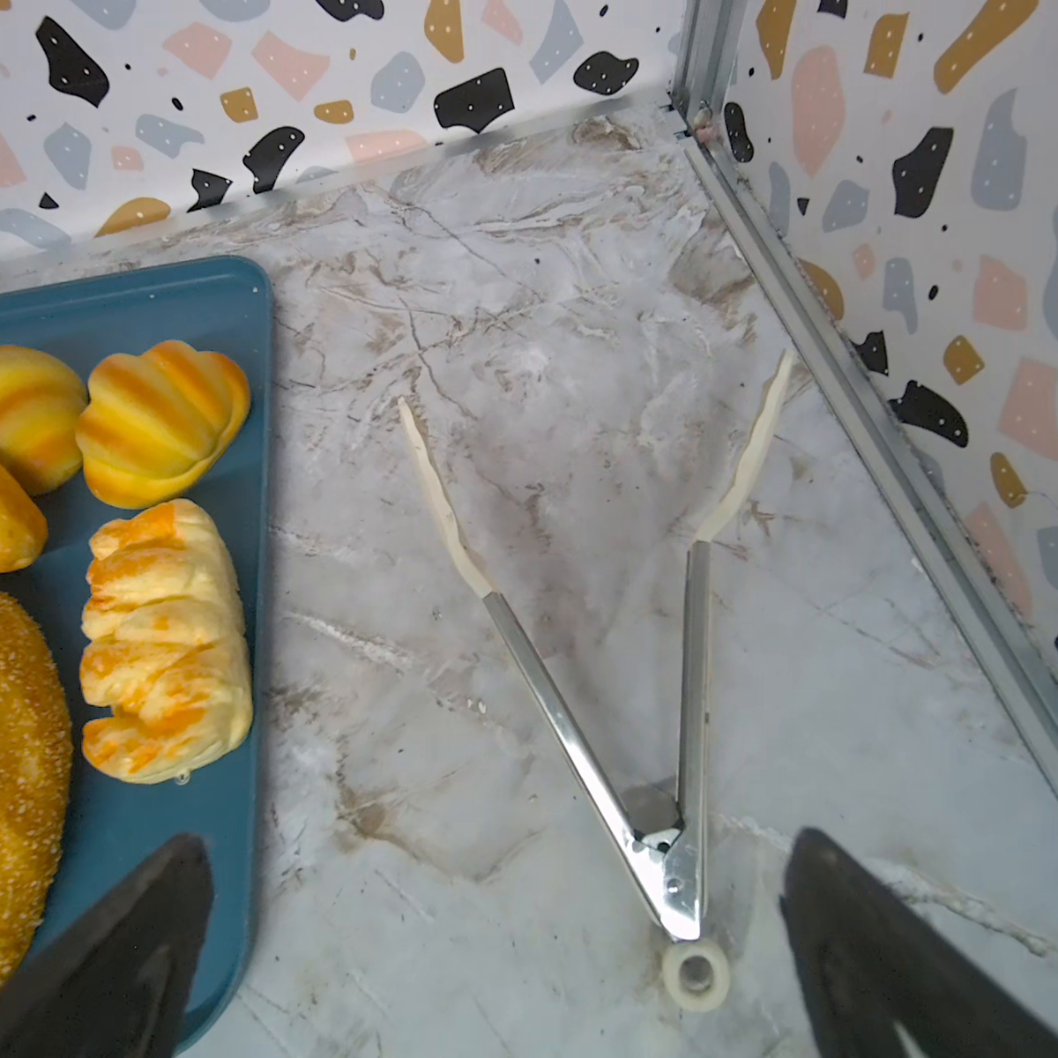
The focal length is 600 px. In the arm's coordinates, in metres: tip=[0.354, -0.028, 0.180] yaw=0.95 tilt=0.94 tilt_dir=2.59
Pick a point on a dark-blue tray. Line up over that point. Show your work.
Dark-blue tray: pixel (196, 288)
Going straight down, the gripper lands at: (528, 850)
Error right in the image ≈ -0.202 m
Error up in the image ≈ 0.299 m
Image right, in the arm's axes = (cos(yaw), sin(yaw)) = (cos(0.95), sin(0.95)) = (0.582, 0.813)
Image up, in the arm's axes = (-sin(yaw), cos(yaw)) = (-0.813, 0.582)
Move = error right * image right + error up * image up = -0.202 * (0.582, 0.813) + 0.299 * (-0.813, 0.582) = (-0.361, 0.010) m
Goal = tip + move = (0.354, -0.028) + (-0.361, 0.010) = (-0.007, -0.018) m
Length of the move = sqrt((-0.361)^2 + 0.010^2) = 0.361 m
Lined up before moving (within 0.02 m)? 0.361 >= 0.02, so no
